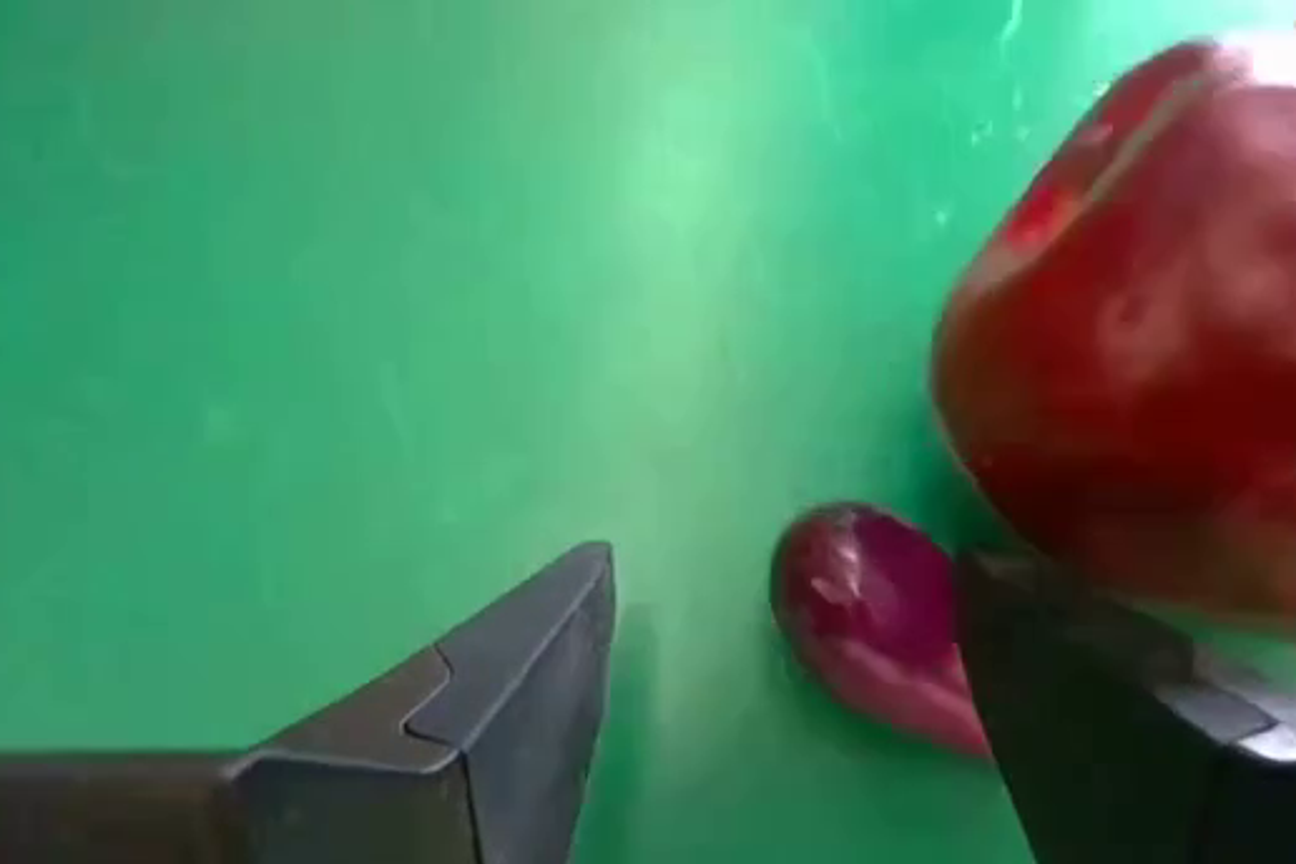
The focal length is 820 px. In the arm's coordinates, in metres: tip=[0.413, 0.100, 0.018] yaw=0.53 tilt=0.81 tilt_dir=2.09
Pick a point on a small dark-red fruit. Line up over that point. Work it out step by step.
Small dark-red fruit: at (870, 624)
Going straight down, the gripper lands at: (801, 622)
Gap right in the picture: about 0.010 m
Gap up in the picture: about -0.001 m
Picture right, in the arm's axes = (cos(yaw), sin(yaw)) = (cos(0.53), sin(0.53)) = (0.863, 0.506)
Picture up, in the arm's axes = (-sin(yaw), cos(yaw)) = (-0.506, 0.863)
Move = gap right * picture right + gap up * picture up = 0.010 * (0.863, 0.506) + (-0.001) * (-0.506, 0.863) = (0.009, 0.004) m
Goal = tip + move = (0.413, 0.100) + (0.009, 0.004) = (0.422, 0.104) m
Length of the move = sqrt(0.009^2 + 0.004^2) = 0.010 m
Lined up before moving (within 0.02 m)? 0.010 < 0.02, so yes
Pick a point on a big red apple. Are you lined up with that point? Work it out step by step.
Big red apple: at (1257, 352)
Going straight down, the gripper lands at: (801, 622)
Gap right in the picture: about 0.040 m
Gap up in the picture: about 0.013 m
Picture right, in the arm's axes = (cos(yaw), sin(yaw)) = (cos(0.53), sin(0.53)) = (0.863, 0.506)
Picture up, in the arm's axes = (-sin(yaw), cos(yaw)) = (-0.506, 0.863)
Move = gap right * picture right + gap up * picture up = 0.040 * (0.863, 0.506) + 0.013 * (-0.506, 0.863) = (0.028, 0.031) m
Goal = tip + move = (0.413, 0.100) + (0.028, 0.031) = (0.441, 0.131) m
Length of the move = sqrt(0.028^2 + 0.031^2) = 0.042 m
Lined up (within 0.02 m)? 0.042 >= 0.02, so no
